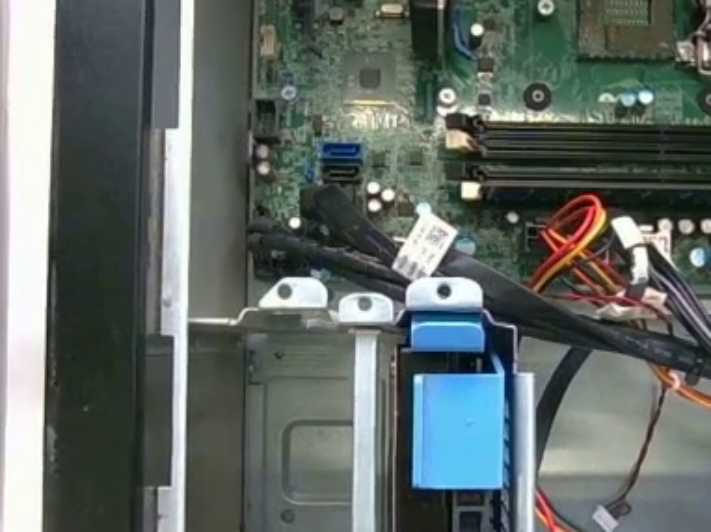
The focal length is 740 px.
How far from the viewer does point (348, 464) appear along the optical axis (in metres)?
0.319

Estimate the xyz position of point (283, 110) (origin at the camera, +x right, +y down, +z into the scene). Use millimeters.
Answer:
(-29, -64, 319)

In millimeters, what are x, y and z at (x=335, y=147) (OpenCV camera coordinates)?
(-7, -48, 312)

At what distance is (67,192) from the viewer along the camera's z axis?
0.160 meters

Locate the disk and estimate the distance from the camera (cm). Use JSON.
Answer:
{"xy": [460, 417], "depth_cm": 16.5}

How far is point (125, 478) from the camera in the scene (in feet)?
0.504

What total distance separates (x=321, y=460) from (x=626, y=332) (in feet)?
0.472

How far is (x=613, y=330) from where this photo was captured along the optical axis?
248 mm

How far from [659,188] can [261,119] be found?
0.536 feet

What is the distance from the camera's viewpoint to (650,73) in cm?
31.0

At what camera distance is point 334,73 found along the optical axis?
32.1cm

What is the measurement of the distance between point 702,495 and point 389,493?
0.672 ft

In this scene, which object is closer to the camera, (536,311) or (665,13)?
(536,311)

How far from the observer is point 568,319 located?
23.9 cm

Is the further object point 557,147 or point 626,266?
point 557,147

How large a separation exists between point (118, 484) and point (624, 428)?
0.231 m

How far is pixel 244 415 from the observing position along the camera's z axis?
32.1 cm
